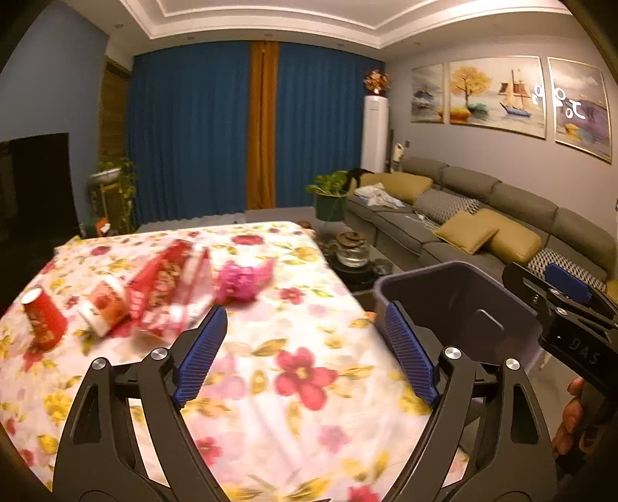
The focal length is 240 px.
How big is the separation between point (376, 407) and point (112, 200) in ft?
7.368

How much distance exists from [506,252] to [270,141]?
2.771 m

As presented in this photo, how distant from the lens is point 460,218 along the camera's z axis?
1.477 metres

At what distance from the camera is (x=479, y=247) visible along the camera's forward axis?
126.6 centimetres

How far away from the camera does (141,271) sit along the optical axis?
25.7cm

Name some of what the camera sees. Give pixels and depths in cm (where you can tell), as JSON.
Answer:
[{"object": "crumpled pink bag", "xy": [241, 280], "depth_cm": 31.6}, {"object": "dark TV", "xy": [34, 185]}, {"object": "red paper cup", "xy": [43, 316]}, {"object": "red snack wrapper", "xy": [165, 289], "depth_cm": 27.2}, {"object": "floral cloth", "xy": [293, 370], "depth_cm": 22.8}]

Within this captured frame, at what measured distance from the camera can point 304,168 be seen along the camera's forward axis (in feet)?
9.941

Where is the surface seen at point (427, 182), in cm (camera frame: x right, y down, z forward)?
(124.5, -65.6, 214.6)

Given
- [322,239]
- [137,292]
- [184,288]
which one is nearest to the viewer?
[137,292]

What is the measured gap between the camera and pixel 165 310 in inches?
10.12

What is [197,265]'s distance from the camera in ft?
1.009

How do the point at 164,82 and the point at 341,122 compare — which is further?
the point at 341,122

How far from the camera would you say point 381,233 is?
196.2cm

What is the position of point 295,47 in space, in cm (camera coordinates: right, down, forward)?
(-14.6, -263.9, 230.9)

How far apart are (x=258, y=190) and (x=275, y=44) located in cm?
206.5

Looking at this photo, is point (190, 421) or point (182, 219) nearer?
point (190, 421)

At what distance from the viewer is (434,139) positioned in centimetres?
226.5

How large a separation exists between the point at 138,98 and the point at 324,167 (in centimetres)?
274.1
